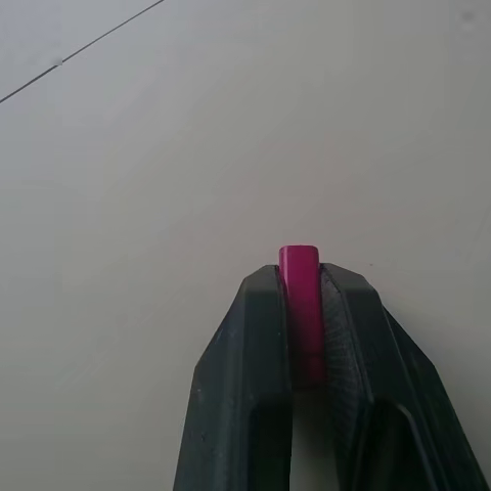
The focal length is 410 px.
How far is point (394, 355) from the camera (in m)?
0.064
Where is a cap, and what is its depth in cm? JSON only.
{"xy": [302, 298], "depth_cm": 8.7}
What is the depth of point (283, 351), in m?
0.065
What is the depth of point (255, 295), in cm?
7.5
